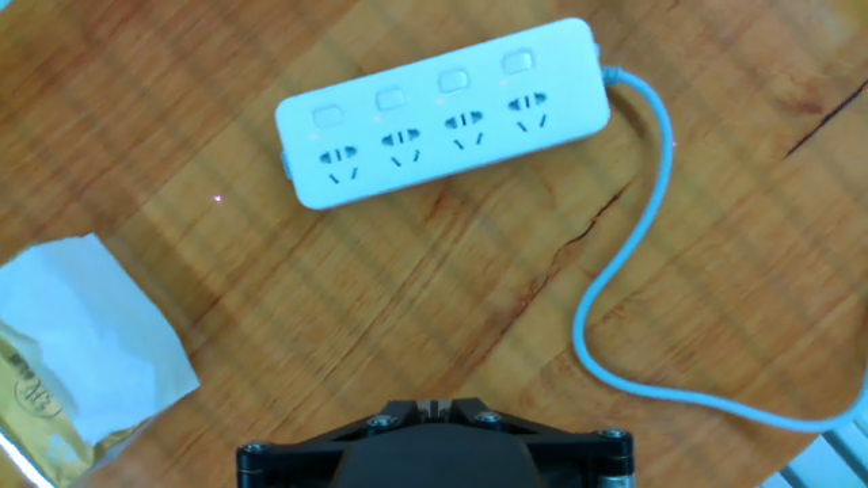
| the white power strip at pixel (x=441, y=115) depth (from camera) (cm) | 40 |
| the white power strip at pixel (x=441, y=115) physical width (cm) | 7 |
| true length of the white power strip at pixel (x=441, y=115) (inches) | 8 |
